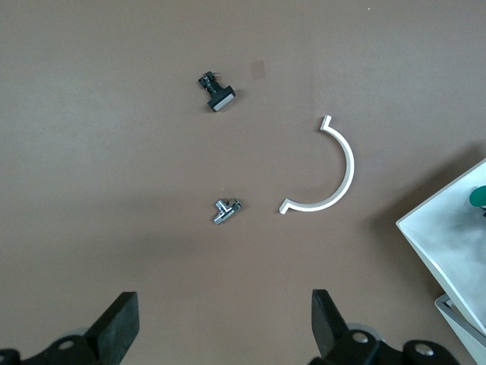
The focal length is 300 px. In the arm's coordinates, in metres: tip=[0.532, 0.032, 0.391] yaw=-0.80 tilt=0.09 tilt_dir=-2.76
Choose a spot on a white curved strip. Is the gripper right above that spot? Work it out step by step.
White curved strip: pixel (349, 169)
Where the gripper would land: (247, 182)
Offset right in the picture ≈ 0.186 m
Offset up in the picture ≈ 0.024 m
Picture right, in the arm's axes = (cos(yaw), sin(yaw)) = (cos(-0.80), sin(-0.80)) = (0.697, -0.717)
Picture up, in the arm's axes = (-sin(yaw), cos(yaw)) = (0.717, 0.697)
Move = offset right × picture right + offset up × picture up = 0.186 × (0.697, -0.717) + 0.024 × (0.717, 0.697) = (0.147, -0.117) m
Target = tip + move = (0.532, 0.032) + (0.147, -0.117) = (0.679, -0.085) m
Length of the move = √(0.147² + (-0.117)²) = 0.188 m
Lined up (within 0.02 m)? 0.188 ≥ 0.02, so no
